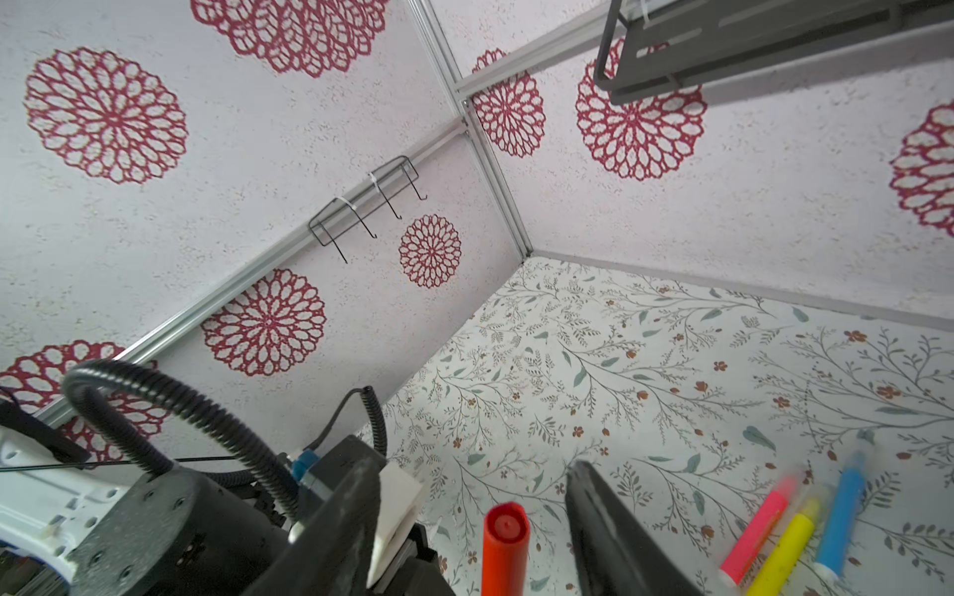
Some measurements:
Query: Viewing this photo the right way up, on which side of the pink pen at (740, 559) does the red pen cap at (505, 522) appear: left or right?
(a) right
(b) left
Result: (b) left
Query: Which way should the camera pan to push the blue pen at (833, 547) out of the frame as quickly as possible: left or right?
(a) right
(b) left
Result: (b) left
Query: With x set to the yellow pen at (780, 563)'s center column, would img[:, x:] contain the red pen cap at (505, 522)'s center?
(a) no
(b) yes
Result: (a) no
Query: On a centred gripper, which side is a bumper pad against the pink pen at (740, 559) least needed, right or left?
(a) left
(b) right
Result: (a) left
